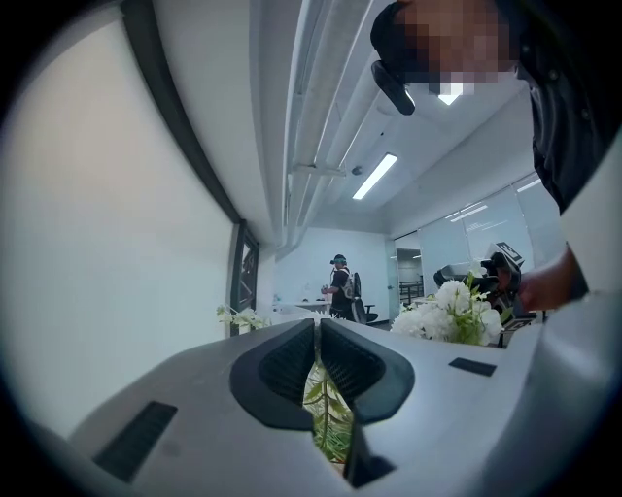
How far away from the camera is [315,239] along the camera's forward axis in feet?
10.584

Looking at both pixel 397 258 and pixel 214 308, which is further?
pixel 397 258

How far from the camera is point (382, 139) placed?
1815 millimetres

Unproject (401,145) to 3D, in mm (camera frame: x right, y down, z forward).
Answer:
(1439, -1653, 1857)

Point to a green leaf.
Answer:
[327, 408]

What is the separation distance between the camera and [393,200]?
3.415m

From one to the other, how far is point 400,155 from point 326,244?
2.269 metres

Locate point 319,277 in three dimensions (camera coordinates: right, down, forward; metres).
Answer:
(0.147, 0.612, 3.000)

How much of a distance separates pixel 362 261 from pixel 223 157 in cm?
320.2

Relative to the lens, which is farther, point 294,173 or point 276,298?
point 276,298

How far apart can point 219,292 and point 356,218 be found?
10.852ft

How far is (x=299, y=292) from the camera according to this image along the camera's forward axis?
283.5 centimetres

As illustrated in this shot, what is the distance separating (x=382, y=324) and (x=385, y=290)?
0.790 m

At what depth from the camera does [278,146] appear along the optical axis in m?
0.807

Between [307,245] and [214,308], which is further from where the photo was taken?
[307,245]

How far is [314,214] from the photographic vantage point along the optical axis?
5.631 ft

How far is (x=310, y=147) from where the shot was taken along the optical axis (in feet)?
2.615

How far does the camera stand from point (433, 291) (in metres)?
2.350
